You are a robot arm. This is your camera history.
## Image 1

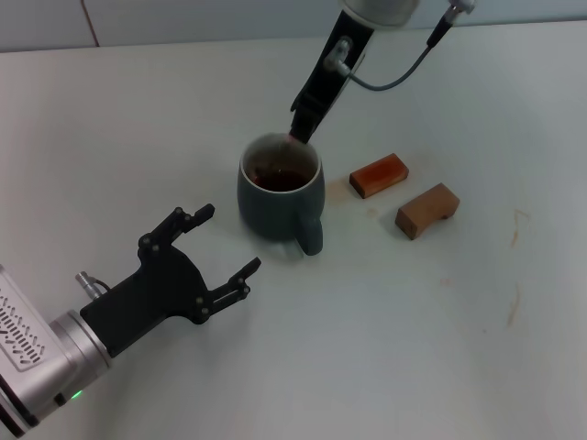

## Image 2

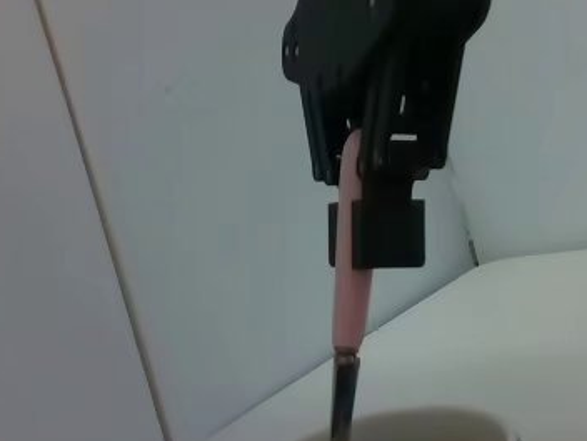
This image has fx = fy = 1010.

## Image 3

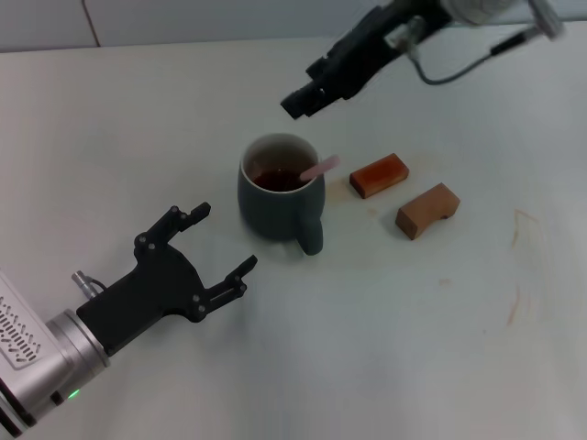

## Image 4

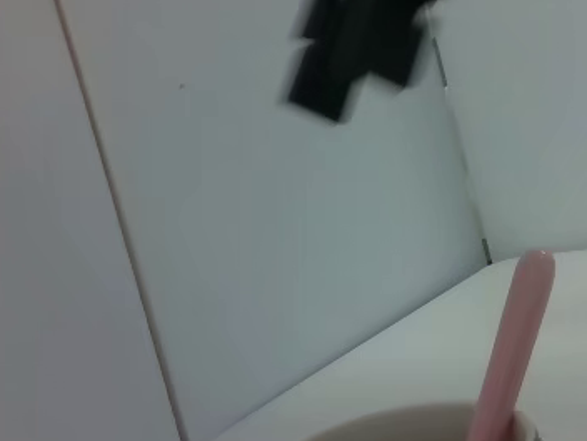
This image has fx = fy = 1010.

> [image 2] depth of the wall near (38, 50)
54.0 centimetres
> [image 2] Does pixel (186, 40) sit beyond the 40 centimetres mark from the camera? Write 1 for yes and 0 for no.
1
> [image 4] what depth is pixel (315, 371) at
66.7 centimetres
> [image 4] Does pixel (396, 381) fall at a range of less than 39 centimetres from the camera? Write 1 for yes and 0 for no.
0
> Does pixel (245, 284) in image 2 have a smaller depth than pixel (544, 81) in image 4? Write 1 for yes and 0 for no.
1
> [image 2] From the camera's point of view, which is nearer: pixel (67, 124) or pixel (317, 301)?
pixel (67, 124)
